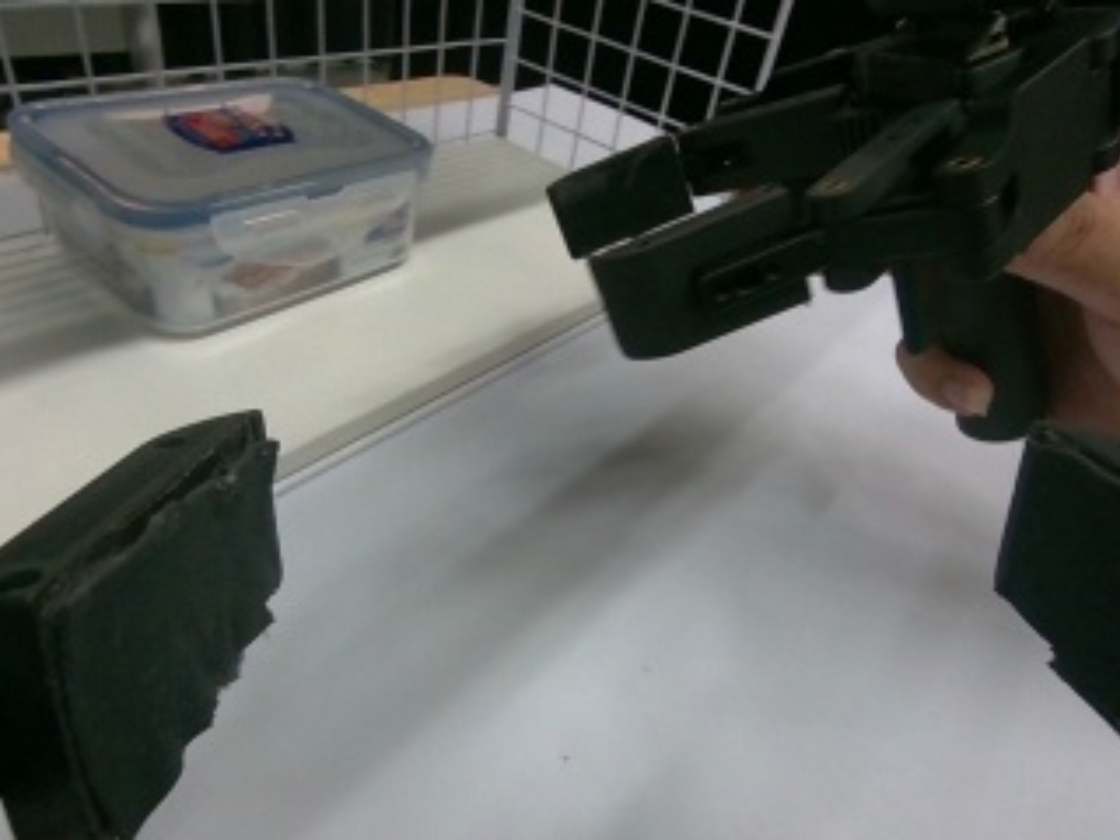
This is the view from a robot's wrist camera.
- Checking: how far is the box at (x=229, y=190) from the small label at (x=225, y=131)? A rough figure will do.
- 47 mm
- The box — how wide is it in reality? A rough figure will do.
- 124 mm
